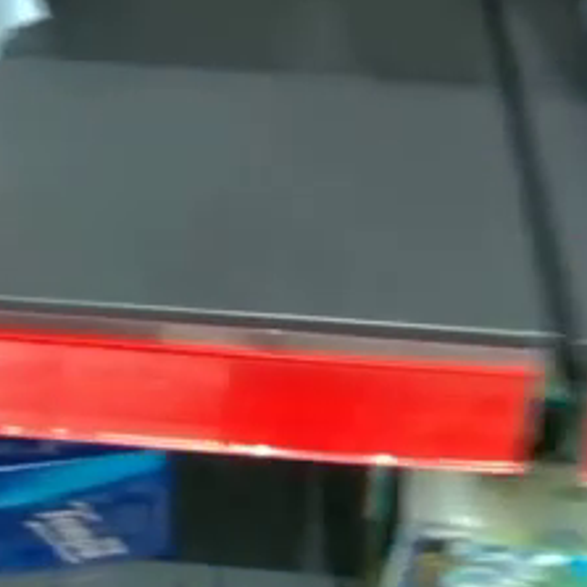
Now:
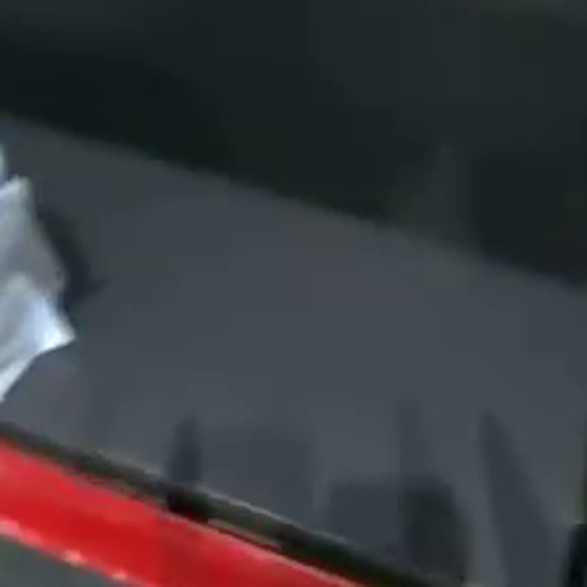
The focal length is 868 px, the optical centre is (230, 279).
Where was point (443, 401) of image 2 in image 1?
[388, 192]
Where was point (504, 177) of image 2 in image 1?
[376, 22]
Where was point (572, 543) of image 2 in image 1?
[547, 274]
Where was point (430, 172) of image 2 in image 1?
[309, 28]
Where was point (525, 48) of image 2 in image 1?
out of view
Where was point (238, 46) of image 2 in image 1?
out of view
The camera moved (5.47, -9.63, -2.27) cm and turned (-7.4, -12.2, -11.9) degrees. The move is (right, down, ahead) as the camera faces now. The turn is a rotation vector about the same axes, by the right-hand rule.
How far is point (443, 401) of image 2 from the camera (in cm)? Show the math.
Same point in image 1: (388, 192)
Lens distortion: small
Without the rotation = (388, 192) rotated by (7.4, 12.2, 11.9) degrees = (623, 125)
Shift in y = 125 - 401 = -276 px
Pixels from centre = 125 - 279 = -154 px
Depth = (focal length * move down - pixels from centre * move ahead) / shift = (868 * (-9.63) - (-154) * (-2.27)) / (-276) = (-8358.84 - 349.58) / (-276) = -8708.42 / (-276) = 31.6 cm
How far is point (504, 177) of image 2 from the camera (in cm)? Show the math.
Same point in image 1: (376, 22)
Lens distortion: small
Without the rotation = (376, 22) rotated by (7.4, 12.2, 11.9) degrees = (658, -67)
Shift in y = -67 - 177 = -244 px
Pixels from centre = -67 - 279 = -346 px
Depth = (focal length * move down - pixels from centre * move ahead) / shift = (868 * (-9.63) - (-346) * (-2.27)) / (-244) = (-8358.84 - 785.42) / (-244) = -9144.26 / (-244) = 37.5 cm
